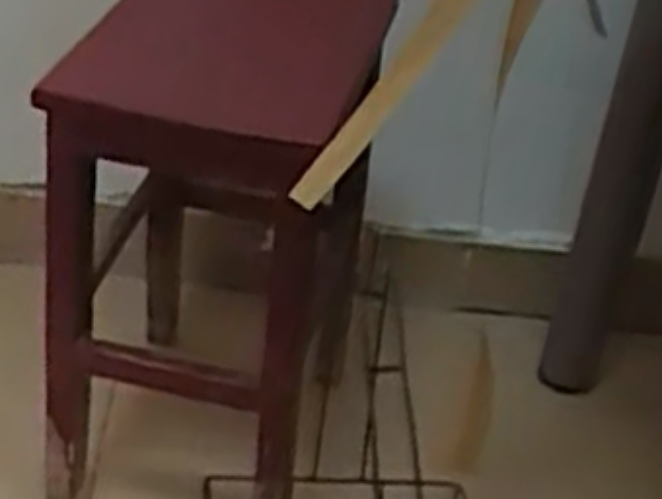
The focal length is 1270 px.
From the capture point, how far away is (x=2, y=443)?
1473mm

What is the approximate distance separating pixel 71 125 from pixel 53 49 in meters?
0.339

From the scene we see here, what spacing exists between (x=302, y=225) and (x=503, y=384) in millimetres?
293

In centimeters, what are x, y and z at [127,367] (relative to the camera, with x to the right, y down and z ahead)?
(-17.9, 10.4, 110.5)

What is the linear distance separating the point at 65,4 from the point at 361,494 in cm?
56.0

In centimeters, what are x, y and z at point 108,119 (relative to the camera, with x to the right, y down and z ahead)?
(-17.3, -10.0, 97.4)

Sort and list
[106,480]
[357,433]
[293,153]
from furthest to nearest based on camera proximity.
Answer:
[357,433] > [106,480] > [293,153]

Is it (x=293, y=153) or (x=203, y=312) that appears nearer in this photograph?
(x=293, y=153)

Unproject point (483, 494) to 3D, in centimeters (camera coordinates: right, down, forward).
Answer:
(16.7, 26.8, 140.3)

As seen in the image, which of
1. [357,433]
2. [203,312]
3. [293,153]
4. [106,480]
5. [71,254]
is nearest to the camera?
[293,153]

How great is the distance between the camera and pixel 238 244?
4.954ft

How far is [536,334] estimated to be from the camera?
1.529 meters

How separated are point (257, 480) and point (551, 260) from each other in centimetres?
55.0

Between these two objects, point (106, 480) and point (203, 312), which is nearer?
point (106, 480)

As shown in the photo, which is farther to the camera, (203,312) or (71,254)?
(203,312)

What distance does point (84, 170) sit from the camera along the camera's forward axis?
1.032 meters

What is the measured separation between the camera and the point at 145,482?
126.7 centimetres

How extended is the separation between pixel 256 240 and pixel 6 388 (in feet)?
1.145

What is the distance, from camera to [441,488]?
1.094 meters

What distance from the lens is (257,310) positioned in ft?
5.001

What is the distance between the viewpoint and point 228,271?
156.8 centimetres

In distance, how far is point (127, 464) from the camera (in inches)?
50.72

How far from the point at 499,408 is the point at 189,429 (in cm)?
36.2
